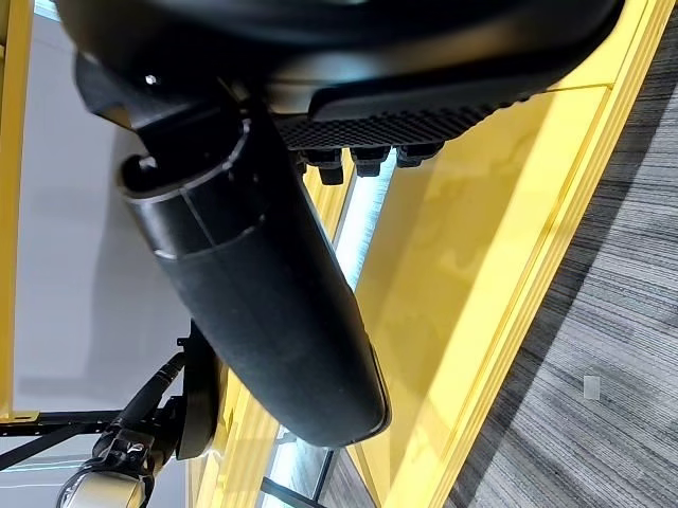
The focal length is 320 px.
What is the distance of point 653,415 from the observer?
1.524ft

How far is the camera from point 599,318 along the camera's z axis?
0.549 meters

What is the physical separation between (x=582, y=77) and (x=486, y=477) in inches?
29.77

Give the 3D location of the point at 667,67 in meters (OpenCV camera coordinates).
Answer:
(0.541, -0.320, 0.512)

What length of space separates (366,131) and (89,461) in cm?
47.1

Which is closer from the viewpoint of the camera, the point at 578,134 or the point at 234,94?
the point at 234,94

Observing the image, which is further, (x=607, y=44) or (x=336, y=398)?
(x=607, y=44)

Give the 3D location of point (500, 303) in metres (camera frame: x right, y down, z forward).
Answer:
(0.262, 0.066, 0.516)

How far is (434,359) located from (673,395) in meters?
0.338

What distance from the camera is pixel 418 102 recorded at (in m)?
0.060

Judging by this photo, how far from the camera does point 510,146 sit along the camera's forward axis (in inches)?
21.81

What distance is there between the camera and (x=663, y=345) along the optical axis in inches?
18.47

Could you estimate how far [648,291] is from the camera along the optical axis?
496 mm

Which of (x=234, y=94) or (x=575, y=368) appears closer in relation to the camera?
(x=234, y=94)

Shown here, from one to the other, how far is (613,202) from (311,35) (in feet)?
2.323

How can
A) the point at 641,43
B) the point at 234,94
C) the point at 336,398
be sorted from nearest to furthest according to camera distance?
the point at 234,94
the point at 336,398
the point at 641,43

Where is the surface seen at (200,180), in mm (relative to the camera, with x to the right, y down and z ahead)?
(-23, -13, 53)

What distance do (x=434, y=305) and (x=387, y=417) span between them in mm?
566

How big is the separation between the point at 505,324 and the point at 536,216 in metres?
0.173

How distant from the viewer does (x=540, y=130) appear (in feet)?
1.672

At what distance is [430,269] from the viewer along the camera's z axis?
66.7 cm

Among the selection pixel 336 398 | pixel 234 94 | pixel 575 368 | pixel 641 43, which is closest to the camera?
pixel 234 94

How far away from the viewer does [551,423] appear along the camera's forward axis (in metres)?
0.584
